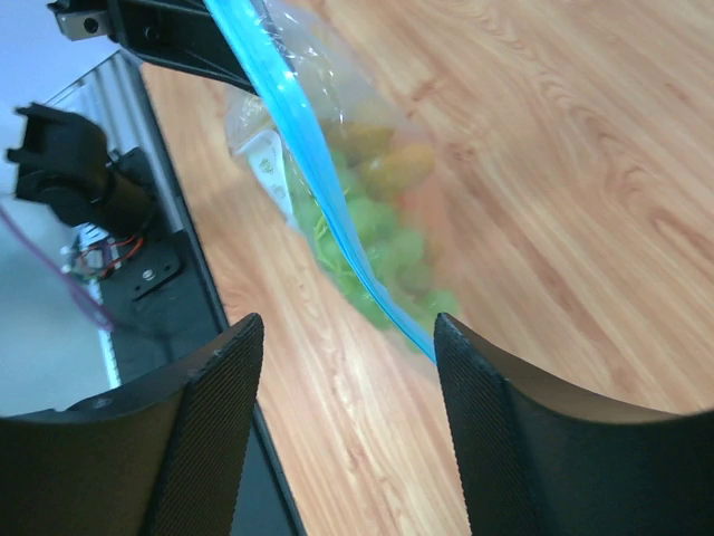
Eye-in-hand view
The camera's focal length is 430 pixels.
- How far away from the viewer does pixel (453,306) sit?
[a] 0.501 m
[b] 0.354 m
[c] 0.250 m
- [b] 0.354 m
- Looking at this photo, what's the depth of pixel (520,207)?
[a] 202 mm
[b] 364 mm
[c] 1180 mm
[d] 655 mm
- [b] 364 mm
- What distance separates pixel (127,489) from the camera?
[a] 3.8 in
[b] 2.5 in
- [b] 2.5 in
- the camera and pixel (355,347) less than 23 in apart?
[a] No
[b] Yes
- [b] Yes
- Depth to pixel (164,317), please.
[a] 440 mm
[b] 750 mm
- [a] 440 mm
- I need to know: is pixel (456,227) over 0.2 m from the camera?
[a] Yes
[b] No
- [a] Yes
